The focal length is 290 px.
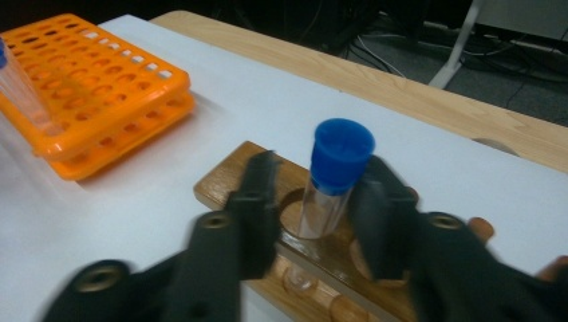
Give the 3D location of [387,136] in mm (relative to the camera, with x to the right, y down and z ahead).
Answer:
(93, -22, 260)

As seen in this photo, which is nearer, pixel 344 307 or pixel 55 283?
pixel 344 307

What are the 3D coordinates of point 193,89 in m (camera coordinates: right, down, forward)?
(-0.099, -0.079, 0.321)

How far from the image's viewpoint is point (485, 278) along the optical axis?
0.052 m

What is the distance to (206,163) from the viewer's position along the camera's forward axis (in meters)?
0.245

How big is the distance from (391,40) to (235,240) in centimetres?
196.3

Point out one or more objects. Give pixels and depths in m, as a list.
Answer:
- blue cap (335,181): 0.068 m
- wooden rack (228,181): 0.121 m

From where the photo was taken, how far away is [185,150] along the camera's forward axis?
0.256m

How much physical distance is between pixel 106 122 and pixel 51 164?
0.183 feet

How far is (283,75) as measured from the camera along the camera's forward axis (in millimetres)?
335

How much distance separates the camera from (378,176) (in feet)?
0.261

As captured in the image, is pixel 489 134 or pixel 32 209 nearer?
pixel 32 209

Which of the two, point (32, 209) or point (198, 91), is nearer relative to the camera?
point (32, 209)

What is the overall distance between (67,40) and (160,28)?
15.1 cm

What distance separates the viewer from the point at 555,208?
0.204 metres

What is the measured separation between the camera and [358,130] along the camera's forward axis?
6.7 cm

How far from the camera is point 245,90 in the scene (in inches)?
12.46

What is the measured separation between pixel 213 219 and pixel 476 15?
1.590 m
